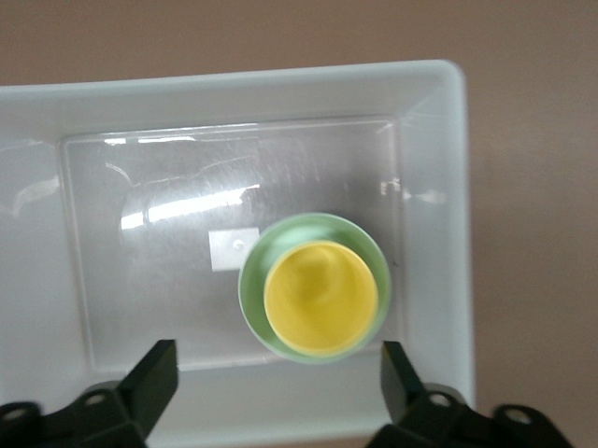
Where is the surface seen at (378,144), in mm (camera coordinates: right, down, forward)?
(69, -76, 327)

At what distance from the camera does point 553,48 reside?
328 millimetres

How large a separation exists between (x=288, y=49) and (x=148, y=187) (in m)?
0.174

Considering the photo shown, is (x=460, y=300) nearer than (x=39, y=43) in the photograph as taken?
Yes

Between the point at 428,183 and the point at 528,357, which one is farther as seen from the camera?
the point at 528,357

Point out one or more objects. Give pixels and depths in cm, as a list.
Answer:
- white label (232,248): 32.9 cm
- bowl (251,284): 28.0 cm
- cup (320,297): 31.2 cm
- box wall (234,79): 22.9 cm

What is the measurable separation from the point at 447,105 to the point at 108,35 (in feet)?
0.939

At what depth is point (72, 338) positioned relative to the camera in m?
0.318

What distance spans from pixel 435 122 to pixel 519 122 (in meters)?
0.131

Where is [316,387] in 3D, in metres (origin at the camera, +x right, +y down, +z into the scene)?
(0.012, 0.135, 0.306)

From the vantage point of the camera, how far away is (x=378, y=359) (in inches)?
13.35

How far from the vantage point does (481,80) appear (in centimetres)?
32.7

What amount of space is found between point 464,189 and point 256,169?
174 mm

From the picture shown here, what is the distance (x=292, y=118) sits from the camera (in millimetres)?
316

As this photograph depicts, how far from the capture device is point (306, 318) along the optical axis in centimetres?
28.6

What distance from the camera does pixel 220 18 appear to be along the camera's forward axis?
1.029 ft

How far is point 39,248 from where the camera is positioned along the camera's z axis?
0.938 feet
